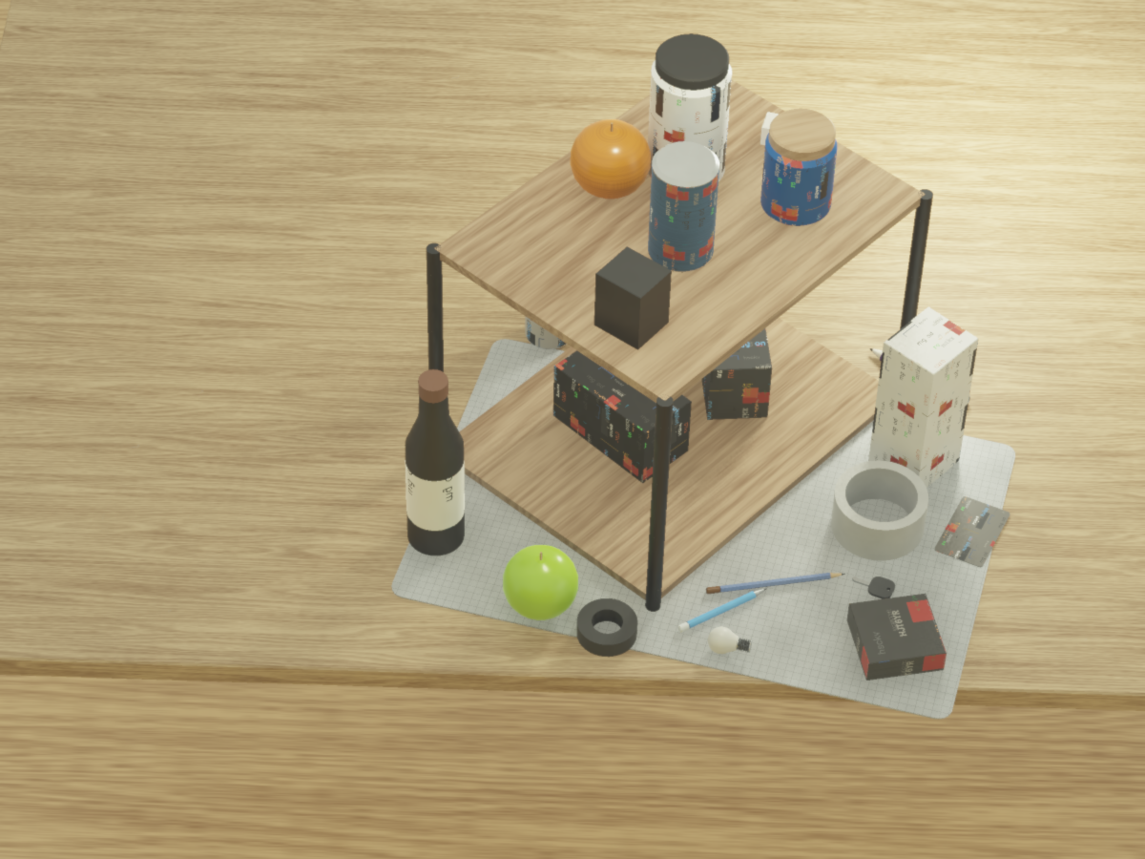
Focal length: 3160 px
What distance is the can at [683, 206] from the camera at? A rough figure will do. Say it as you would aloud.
Three hundred eight centimetres

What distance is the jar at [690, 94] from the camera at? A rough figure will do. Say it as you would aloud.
Three hundred thirteen centimetres

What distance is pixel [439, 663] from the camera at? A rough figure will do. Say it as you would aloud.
Three hundred nineteen centimetres

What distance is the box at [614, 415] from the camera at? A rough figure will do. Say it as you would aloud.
Three hundred thirty-two centimetres

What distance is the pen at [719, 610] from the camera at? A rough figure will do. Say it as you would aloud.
Three hundred twenty-four centimetres

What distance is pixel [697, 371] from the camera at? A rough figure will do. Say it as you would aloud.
Three hundred five centimetres

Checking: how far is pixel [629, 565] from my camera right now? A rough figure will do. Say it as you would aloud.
Three hundred twenty-seven centimetres

